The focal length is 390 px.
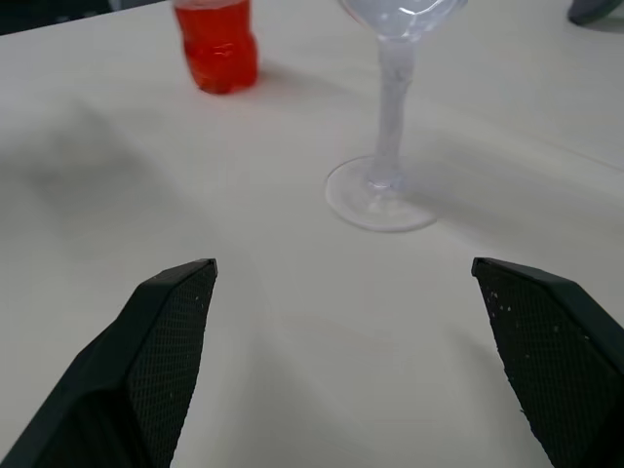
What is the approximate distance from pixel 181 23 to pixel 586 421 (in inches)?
13.14

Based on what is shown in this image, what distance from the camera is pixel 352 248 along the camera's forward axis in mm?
187

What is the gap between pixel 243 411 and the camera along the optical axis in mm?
111

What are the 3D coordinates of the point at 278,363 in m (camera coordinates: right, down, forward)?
(-0.010, 0.043, 0.131)

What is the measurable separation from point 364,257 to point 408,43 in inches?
3.67

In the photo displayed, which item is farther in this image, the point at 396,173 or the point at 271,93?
the point at 271,93

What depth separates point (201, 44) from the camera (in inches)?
11.69

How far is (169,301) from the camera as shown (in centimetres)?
7.1

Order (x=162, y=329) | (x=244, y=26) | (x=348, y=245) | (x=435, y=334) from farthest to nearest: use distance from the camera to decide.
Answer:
(x=244, y=26)
(x=348, y=245)
(x=435, y=334)
(x=162, y=329)

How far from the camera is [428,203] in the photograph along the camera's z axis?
8.09 inches

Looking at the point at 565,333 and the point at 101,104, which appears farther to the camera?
the point at 101,104

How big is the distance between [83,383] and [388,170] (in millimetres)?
183

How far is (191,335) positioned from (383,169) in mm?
157

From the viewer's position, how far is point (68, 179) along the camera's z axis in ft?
0.81

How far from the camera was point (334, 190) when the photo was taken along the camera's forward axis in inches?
8.63

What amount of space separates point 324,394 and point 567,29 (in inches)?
17.34

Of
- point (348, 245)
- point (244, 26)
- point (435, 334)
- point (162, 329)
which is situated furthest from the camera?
point (244, 26)

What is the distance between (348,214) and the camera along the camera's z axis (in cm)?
20.4

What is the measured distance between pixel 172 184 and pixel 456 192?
167 millimetres

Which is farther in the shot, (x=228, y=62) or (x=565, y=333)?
(x=228, y=62)

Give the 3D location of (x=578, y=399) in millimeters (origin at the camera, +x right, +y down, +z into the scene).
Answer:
(46, 27, 64)

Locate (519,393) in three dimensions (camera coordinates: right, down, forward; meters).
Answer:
(0.045, 0.033, 0.081)

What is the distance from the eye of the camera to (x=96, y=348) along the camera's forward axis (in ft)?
0.20
